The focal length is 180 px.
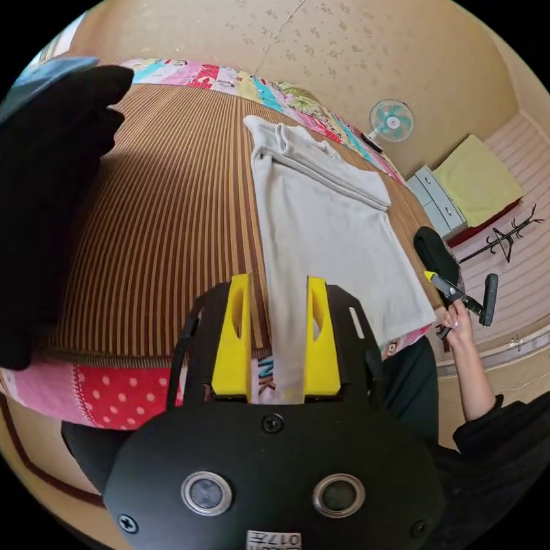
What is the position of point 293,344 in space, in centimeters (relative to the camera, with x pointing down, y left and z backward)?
(8.8, -2.3, -22.2)

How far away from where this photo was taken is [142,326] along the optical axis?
0.510 ft

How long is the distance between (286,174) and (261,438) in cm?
44.1

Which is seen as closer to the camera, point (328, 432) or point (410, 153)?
point (328, 432)

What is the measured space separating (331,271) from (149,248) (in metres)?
0.27

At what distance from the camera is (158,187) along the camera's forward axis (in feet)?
0.75

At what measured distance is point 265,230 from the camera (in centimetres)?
27.5

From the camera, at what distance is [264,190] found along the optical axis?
317 millimetres

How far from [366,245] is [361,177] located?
319 mm

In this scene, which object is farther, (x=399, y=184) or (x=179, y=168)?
(x=399, y=184)

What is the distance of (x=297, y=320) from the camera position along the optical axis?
237mm

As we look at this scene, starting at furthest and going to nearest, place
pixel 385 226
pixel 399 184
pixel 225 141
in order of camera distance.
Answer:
pixel 399 184
pixel 385 226
pixel 225 141

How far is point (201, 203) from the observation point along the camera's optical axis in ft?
0.82

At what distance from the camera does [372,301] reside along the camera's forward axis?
328mm

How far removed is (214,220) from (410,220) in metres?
0.93

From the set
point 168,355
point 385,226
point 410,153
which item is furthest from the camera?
point 410,153

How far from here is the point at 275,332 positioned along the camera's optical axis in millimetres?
217

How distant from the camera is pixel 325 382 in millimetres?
62

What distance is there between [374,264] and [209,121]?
0.54 m

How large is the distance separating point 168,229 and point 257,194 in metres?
0.17

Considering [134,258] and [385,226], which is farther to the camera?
[385,226]

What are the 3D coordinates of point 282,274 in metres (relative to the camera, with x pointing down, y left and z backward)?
(-0.001, -0.010, -0.255)

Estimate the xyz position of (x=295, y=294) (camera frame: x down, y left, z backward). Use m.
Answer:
(0.027, -0.028, -0.251)
